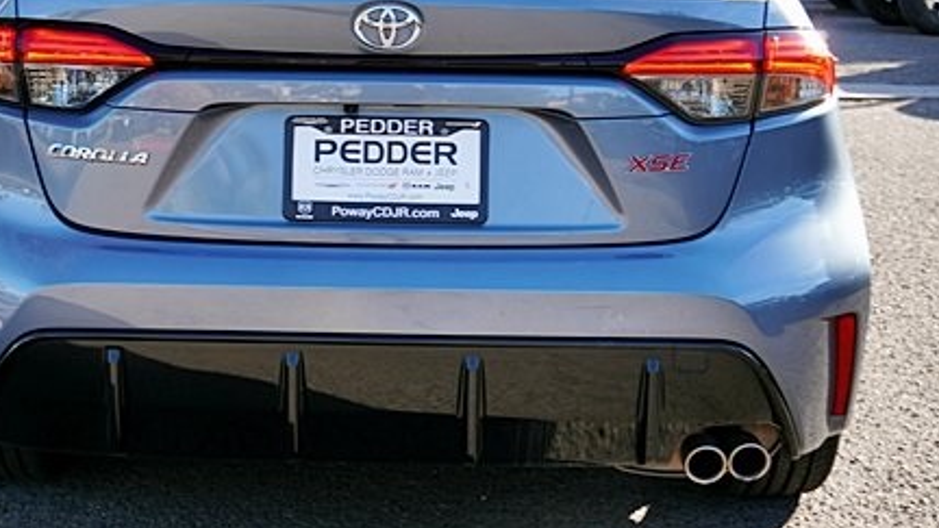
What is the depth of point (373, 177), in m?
2.644
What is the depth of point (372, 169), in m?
2.644
